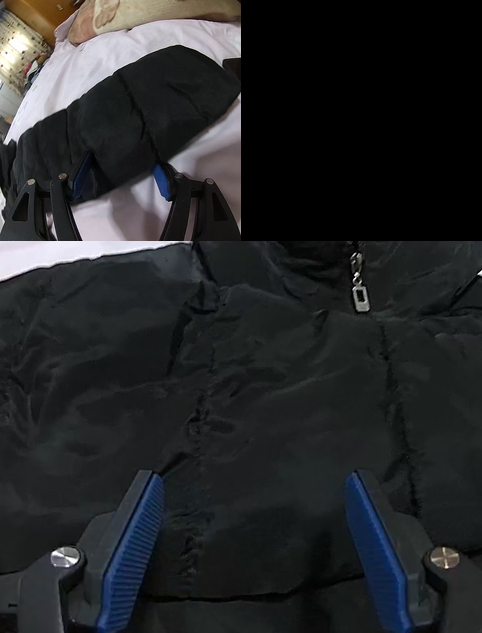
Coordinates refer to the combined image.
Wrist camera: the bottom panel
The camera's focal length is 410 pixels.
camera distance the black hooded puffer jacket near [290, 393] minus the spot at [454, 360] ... -1.3 inches
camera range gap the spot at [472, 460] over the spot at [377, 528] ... 3.6 inches
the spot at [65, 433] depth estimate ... 6.3 inches
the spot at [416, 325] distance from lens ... 9.1 inches
